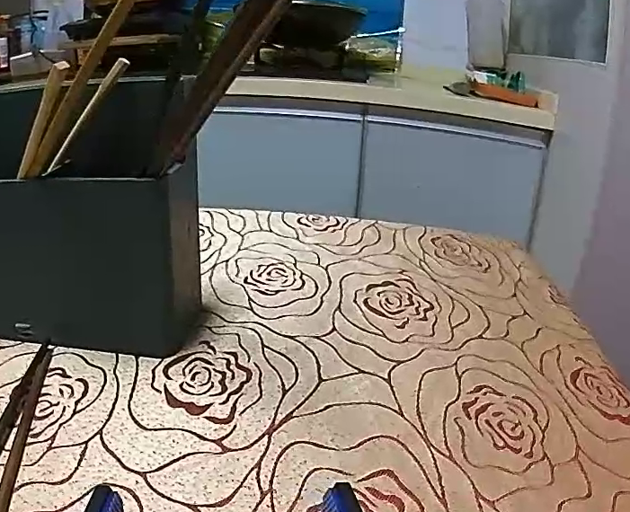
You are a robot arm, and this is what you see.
farther from camera: the spot at (588, 500) or the spot at (288, 155)? -> the spot at (288, 155)
So which is further, the spot at (572, 13) or the spot at (537, 108)? -> the spot at (537, 108)
Along the viewing direction, how far away is the spot at (221, 193) (cm)? Round it. Don't use digits. -> one hundred nineteen centimetres
Is the spot at (215, 249) nearer than 40 centimetres to the camera or not? (Y/N) -> N
What's the as-the-crow-flies distance from the spot at (221, 193) to the spot at (215, 249) (cm)? Round it. Don't use digits. -> seventy-two centimetres
